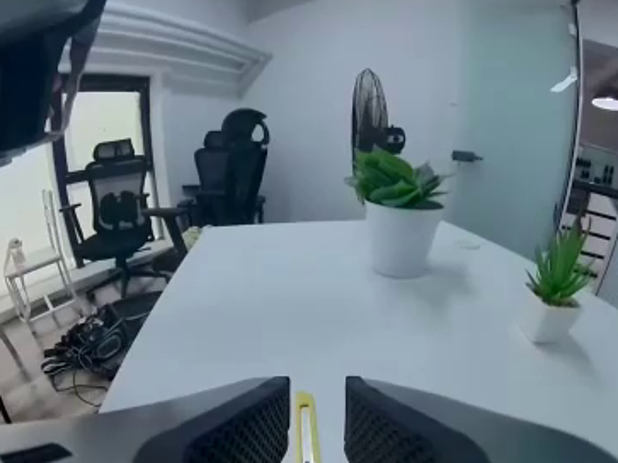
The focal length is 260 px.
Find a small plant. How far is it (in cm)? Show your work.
Location: (387, 179)
Edge pixels: (391, 206), (403, 159)
Span in pixels = √((403 − 391)² + (206 − 159)²) = 49 px
Actual span ≈ 5.8 cm
Distance from the camera = focal length × actual span ÷ span in pixels = 260 × 5.8 ÷ 49 = 30.8 cm
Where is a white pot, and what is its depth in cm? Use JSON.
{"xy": [402, 234], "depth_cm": 31.2}
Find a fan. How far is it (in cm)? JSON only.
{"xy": [371, 130], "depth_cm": 133.5}
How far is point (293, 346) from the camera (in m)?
0.234
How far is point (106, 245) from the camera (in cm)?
154.7
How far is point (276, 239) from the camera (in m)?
0.503
